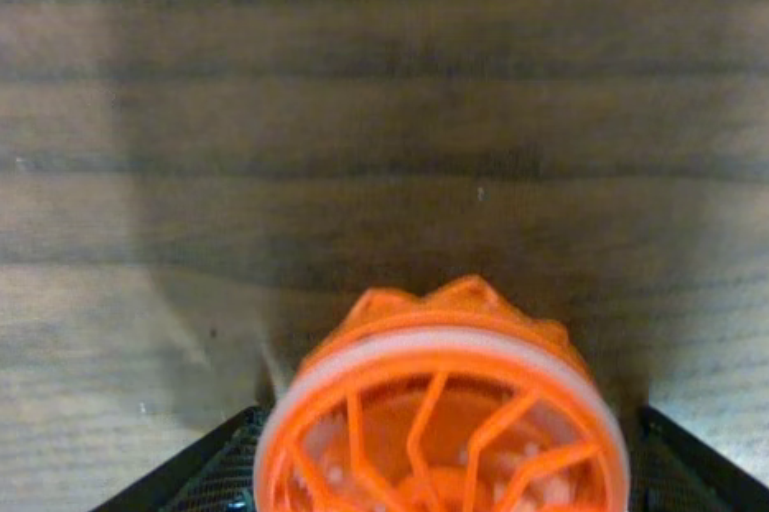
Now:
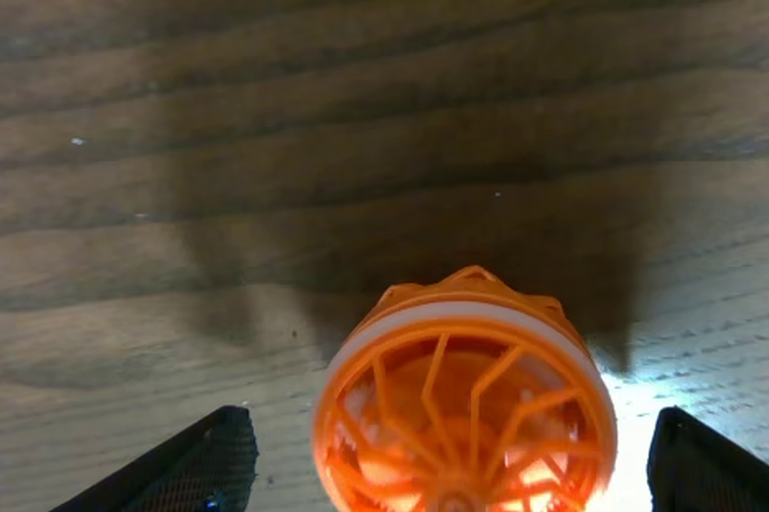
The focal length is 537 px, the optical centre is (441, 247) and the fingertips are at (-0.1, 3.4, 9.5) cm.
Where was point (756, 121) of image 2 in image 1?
out of view
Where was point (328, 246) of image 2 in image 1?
[264, 227]
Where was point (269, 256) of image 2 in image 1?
[186, 231]
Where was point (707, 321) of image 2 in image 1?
[695, 362]
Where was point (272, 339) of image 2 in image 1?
[184, 336]
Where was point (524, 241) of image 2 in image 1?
[508, 247]
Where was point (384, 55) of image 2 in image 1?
out of view
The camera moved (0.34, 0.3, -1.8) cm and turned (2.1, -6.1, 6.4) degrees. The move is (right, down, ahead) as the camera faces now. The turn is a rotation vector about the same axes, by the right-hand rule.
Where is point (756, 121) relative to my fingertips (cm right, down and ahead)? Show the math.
Match in image 1: out of view, so can't triangulate
Depth ~ 9.2 cm
Right of the camera = (x - centre x) * depth / focal length = (756 - 441) * 9.2 / 537 = 5.4 cm
Down from the camera = (y - centre y) * depth / focal length = (121 - 247) * 9.2 / 537 = -2.2 cm
From the fingertips = (right, down, depth) - fingertips = (5.4, -2.2, 9.2) - (-0.1, 3.4, 9.5) = (5.5, -5.6, -0.3) cm
Would closing now pinch that exact spot? no
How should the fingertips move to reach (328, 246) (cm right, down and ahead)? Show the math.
Match in image 1: (264, 227)
Lens distortion: small
Corrected for the turn = (264, 227) rotated by (-2.1, 6.1, -6.4) degrees = (325, 263)
Shift in y = 263 - 246 = 17 px
Pixels from centre = 263 - 247 = 16 px
Depth = (focal length * move down - pixels from centre * move ahead) / shift = (537 * 0.3 - 16 * (-1.8)) / 17 = (161.1 - (-28.8)) / 17 = 189.9 / 17 = 11.2 cm
Right of the camera = (x - centre x) * depth / focal length = (328 - 441) * 11.2 / 537 = -2.4 cm
Down from the camera = (y - centre y) * depth / focal length = (246 - 247) * 11.2 / 537 = 0.0 cm
From the fingertips = (right, down, depth) - fingertips = (-2.4, 0.0, 11.2) - (-0.1, 3.4, 9.5) = (-2.3, -3.4, 1.7) cm
Would closing now pinch that exact spot? no
